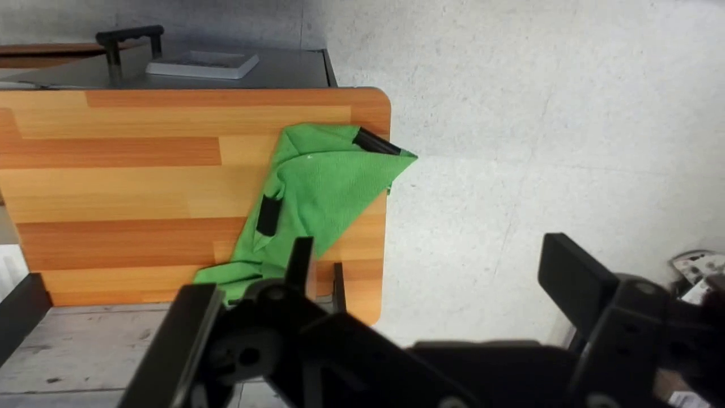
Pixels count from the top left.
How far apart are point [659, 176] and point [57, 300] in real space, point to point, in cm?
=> 126.2
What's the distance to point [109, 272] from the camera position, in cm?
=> 46.6
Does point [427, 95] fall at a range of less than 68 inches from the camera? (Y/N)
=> Y
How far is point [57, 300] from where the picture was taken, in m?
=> 0.477
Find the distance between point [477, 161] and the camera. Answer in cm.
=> 99.3
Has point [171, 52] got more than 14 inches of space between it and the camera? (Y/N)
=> Y
